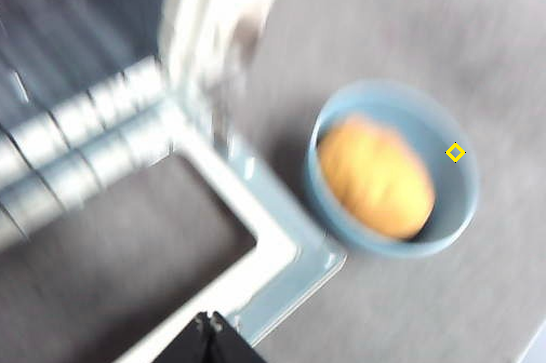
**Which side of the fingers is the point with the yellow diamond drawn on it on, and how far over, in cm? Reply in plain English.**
Taken left-right from the claw, the point with the yellow diamond drawn on it is located 17.6cm right.

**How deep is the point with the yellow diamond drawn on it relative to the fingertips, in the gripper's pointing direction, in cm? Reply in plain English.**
For the fingertips to be even with the point with the yellow diamond drawn on it, the arm must advance 24.4cm.

